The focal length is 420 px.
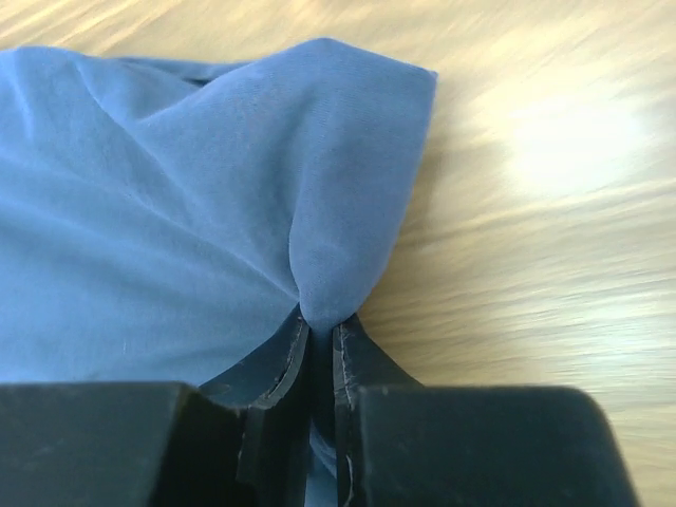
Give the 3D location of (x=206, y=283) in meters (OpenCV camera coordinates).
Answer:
(-0.051, 0.010, 0.160)

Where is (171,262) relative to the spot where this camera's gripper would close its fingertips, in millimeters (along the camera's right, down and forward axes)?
(-60, -17, 12)

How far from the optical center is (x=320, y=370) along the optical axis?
107 mm

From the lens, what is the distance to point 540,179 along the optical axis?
13.4 centimetres

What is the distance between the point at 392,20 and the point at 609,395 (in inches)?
5.73

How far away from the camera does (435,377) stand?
154 millimetres

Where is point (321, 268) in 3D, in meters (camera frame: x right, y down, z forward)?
(-0.006, 0.004, 0.127)

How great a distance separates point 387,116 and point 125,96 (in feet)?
0.32

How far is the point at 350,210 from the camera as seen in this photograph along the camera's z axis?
0.13 m

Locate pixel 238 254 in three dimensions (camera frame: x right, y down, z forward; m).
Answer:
(-0.037, -0.001, 0.151)

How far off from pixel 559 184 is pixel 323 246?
7.8 cm

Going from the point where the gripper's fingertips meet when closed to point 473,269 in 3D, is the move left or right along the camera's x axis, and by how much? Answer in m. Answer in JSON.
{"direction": "right", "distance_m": 0.051}

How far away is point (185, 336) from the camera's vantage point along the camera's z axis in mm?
166

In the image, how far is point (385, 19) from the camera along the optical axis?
13.8cm

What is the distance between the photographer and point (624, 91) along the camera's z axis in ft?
0.41

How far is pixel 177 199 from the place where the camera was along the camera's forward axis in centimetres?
15.4

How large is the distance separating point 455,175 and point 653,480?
0.403 feet

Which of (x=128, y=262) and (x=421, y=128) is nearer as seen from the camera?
(x=421, y=128)

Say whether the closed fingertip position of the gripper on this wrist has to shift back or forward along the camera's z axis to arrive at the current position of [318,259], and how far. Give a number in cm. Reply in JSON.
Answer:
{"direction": "back", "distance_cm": 2.2}

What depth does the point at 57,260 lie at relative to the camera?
0.17m

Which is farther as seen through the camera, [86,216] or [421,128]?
[86,216]

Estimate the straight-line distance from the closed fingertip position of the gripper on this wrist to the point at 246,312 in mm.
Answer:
32

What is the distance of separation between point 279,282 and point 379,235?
1.56 inches

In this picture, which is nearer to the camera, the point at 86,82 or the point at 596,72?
the point at 596,72
